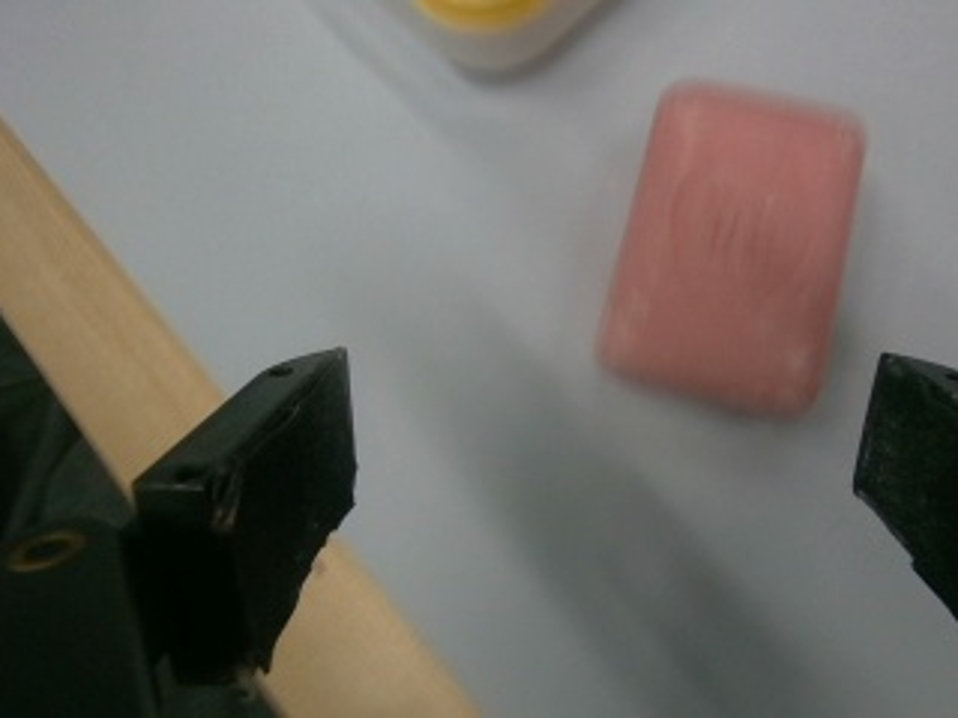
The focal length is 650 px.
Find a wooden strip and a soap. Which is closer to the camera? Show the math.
Wooden strip: at (58, 300), depth ≈ 19.8 cm
Soap: at (734, 246), depth ≈ 15.2 cm
Compare the depths: 15.2 < 19.8
Answer: soap
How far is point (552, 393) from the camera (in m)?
0.18
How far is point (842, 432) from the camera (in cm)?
17.0
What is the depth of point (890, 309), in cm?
17.5
